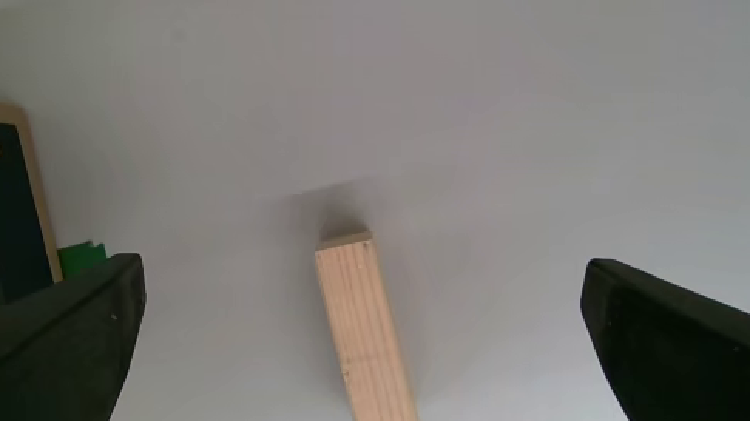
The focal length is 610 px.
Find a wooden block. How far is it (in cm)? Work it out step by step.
Location: (386, 420)
Opposite edges: (338, 353), (395, 339)
Apparent size = √((395 - 338)² + (353 - 339)²) = 59 px
True size ≈ 3.4 cm
Depth = focal length · true size / apparent size = 610 · 3.4 / 59 = 35.2 cm
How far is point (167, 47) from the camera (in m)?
0.421
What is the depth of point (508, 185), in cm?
40.7
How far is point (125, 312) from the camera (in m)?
0.098
